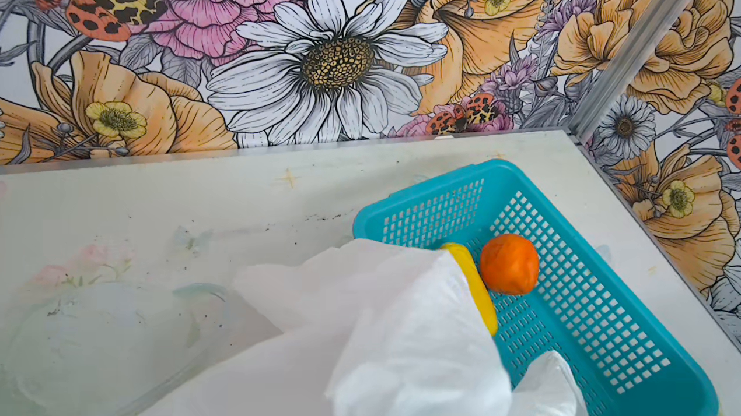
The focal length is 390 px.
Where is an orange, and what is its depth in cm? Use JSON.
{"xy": [509, 258], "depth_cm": 50.0}
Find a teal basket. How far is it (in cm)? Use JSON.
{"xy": [645, 385], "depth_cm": 45.9}
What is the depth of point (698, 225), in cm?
70.6
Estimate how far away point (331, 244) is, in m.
0.522
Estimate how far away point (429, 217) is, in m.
0.514
